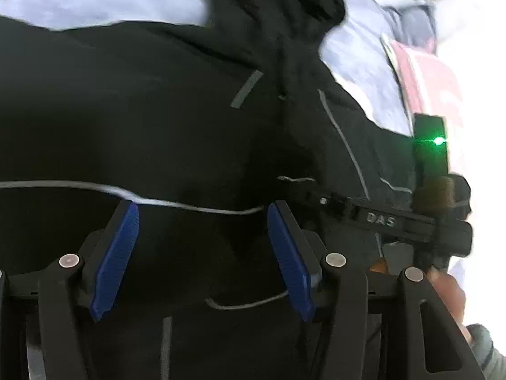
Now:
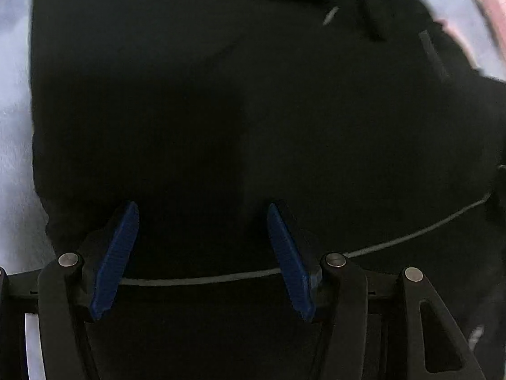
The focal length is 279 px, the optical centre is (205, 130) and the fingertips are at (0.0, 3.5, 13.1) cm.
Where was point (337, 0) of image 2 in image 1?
[263, 66]
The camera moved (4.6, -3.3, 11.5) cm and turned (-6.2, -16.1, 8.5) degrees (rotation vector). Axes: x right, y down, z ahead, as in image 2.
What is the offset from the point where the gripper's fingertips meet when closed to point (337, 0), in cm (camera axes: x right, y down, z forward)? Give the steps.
Match in image 1: (263, 66)
Lens distortion: too large to triangulate
Depth by eye ≈ 16.3 cm
Right of the camera ≈ 9.1 cm
Down from the camera ≈ -9.0 cm
Offset = (right, down, depth) − fingertips = (9.1, -9.0, 16.3) − (0.0, 3.5, 13.1) = (9.1, -12.5, 3.2) cm
Is that point where the fingertips would close? no
